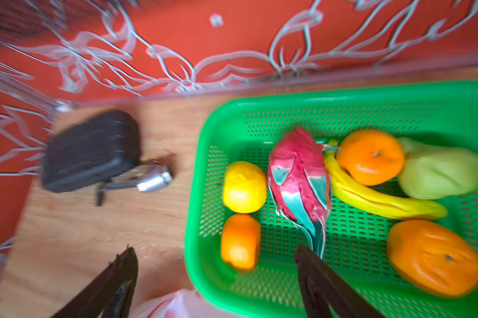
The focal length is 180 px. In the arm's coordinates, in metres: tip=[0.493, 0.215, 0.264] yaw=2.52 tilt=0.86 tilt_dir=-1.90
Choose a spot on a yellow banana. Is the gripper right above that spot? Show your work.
Yellow banana: pixel (376, 201)
Where the gripper would land: (261, 237)
Error right in the picture ≈ 0.156 m
Error up in the picture ≈ 0.045 m
Picture right, in the arm's axes = (cos(yaw), sin(yaw)) = (cos(2.52), sin(2.52)) = (-0.813, 0.582)
Picture up, in the arm's axes = (-sin(yaw), cos(yaw)) = (-0.582, -0.813)
Move = error right * picture right + error up * picture up = 0.156 * (-0.813, 0.582) + 0.045 * (-0.582, -0.813) = (-0.153, 0.054) m
Goal = tip + move = (0.493, 0.215) + (-0.153, 0.054) = (0.340, 0.269) m
Length of the move = sqrt((-0.153)^2 + 0.054^2) = 0.162 m
Lined up (within 0.02 m)? 0.162 >= 0.02, so no
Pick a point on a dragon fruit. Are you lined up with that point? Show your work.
Dragon fruit: pixel (296, 176)
Where the gripper would land: (261, 237)
Error right in the picture ≈ 0.056 m
Error up in the picture ≈ 0.072 m
Picture right, in the arm's axes = (cos(yaw), sin(yaw)) = (cos(2.52), sin(2.52)) = (-0.813, 0.582)
Picture up, in the arm's axes = (-sin(yaw), cos(yaw)) = (-0.582, -0.813)
Move = error right * picture right + error up * picture up = 0.056 * (-0.813, 0.582) + 0.072 * (-0.582, -0.813) = (-0.087, -0.026) m
Goal = tip + move = (0.493, 0.215) + (-0.087, -0.026) = (0.406, 0.189) m
Length of the move = sqrt((-0.087)^2 + (-0.026)^2) = 0.091 m
Lined up (within 0.02 m)? 0.091 >= 0.02, so no
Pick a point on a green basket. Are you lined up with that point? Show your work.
Green basket: pixel (197, 192)
Where the gripper would land: (261, 237)
Error right in the picture ≈ -0.084 m
Error up in the picture ≈ 0.058 m
Picture right, in the arm's axes = (cos(yaw), sin(yaw)) = (cos(2.52), sin(2.52)) = (-0.813, 0.582)
Picture up, in the arm's axes = (-sin(yaw), cos(yaw)) = (-0.582, -0.813)
Move = error right * picture right + error up * picture up = -0.084 * (-0.813, 0.582) + 0.058 * (-0.582, -0.813) = (0.035, -0.096) m
Goal = tip + move = (0.493, 0.215) + (0.035, -0.096) = (0.528, 0.119) m
Length of the move = sqrt(0.035^2 + (-0.096)^2) = 0.102 m
Lined up (within 0.02 m)? 0.102 >= 0.02, so no
